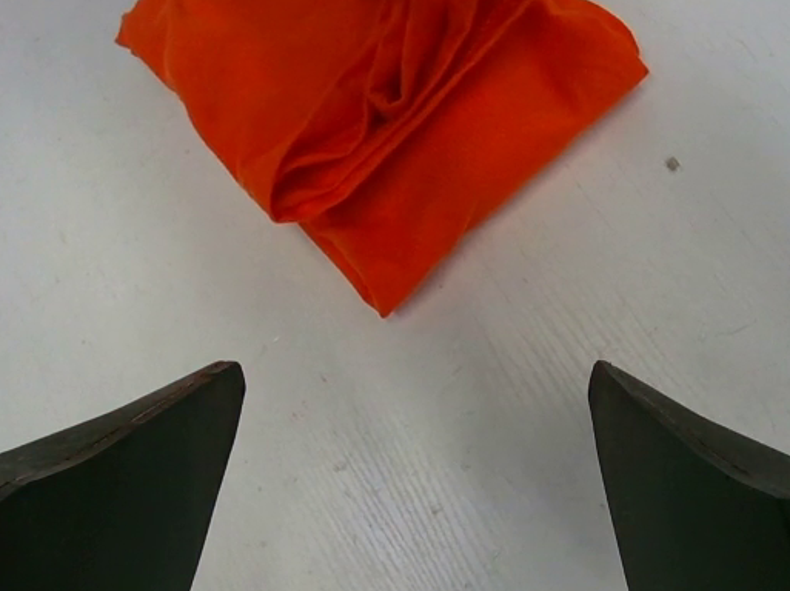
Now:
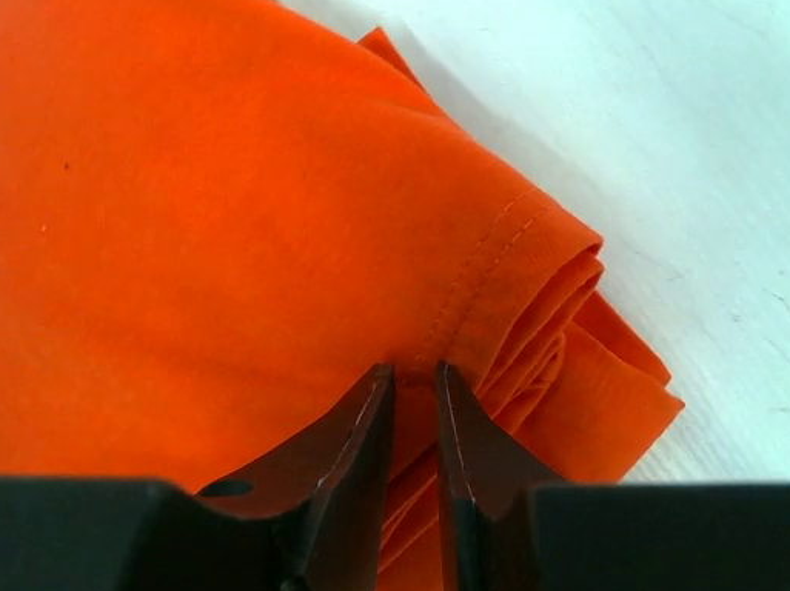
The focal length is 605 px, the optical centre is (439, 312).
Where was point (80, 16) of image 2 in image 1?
out of view
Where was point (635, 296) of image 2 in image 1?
[641, 40]
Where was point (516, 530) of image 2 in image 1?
on the gripper
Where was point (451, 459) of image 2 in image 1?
on the gripper
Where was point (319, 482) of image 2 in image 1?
on the gripper
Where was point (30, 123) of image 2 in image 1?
out of view
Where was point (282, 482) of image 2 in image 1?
on the gripper
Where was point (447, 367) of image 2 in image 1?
moved
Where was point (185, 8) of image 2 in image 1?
out of view
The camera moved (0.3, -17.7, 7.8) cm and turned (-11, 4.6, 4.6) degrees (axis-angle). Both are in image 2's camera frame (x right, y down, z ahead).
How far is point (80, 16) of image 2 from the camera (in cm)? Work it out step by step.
Match in image 1: out of view, so can't triangulate
Depth by eye ≈ 15.8 cm
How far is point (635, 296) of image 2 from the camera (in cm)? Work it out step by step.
Match in image 1: (641, 40)
Lens distortion: small
With the camera's turn undone = (641, 40) rotated by (11, -4.6, -4.6) degrees = (579, -122)
Disparity in y = -122 − 296 = -418 px
Pixels from centre = -122 − 312 = -434 px
Depth = (focal length × move down − pixels from centre × move ahead) / disparity = (605 × (-17.7) − (-434) × 7.8) / (-418) = (-10708.5 − (-3385.2)) / (-418) = -7323.3 / (-418) = 17.5 cm
